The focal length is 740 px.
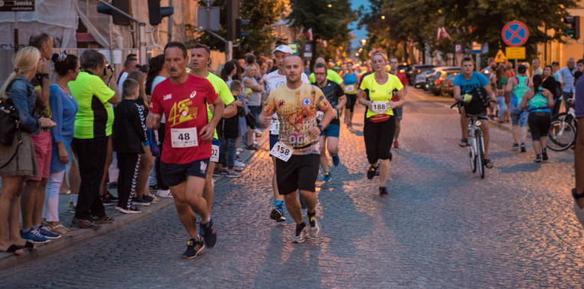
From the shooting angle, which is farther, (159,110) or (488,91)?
(488,91)

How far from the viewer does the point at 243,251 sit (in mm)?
6723

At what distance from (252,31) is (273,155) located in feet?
86.6

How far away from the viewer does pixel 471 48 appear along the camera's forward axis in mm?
43546

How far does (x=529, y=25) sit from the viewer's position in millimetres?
36413

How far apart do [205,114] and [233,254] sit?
4.18 ft

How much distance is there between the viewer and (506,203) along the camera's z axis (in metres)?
9.29

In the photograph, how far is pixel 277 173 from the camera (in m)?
7.18

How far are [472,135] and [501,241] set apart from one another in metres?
5.14

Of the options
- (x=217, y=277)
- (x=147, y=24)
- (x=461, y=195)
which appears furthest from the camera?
(x=147, y=24)

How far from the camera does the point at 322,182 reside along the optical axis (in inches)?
446

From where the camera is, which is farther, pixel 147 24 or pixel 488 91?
pixel 147 24

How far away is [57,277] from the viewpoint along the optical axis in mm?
5991

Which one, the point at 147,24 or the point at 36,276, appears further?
the point at 147,24

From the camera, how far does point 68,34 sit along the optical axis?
22.8 meters

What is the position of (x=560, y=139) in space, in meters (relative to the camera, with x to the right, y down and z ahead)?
(5.55, -0.10, 15.29)

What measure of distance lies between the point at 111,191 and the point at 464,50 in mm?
45339

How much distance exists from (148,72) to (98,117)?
1306mm

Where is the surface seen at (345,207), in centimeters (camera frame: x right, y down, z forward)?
(66, 77, 911)

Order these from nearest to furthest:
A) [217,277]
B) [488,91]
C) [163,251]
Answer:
[217,277] < [163,251] < [488,91]

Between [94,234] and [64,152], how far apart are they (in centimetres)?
95

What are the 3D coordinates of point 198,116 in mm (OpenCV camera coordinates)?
(-809, -240, 6439)

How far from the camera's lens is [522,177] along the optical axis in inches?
458
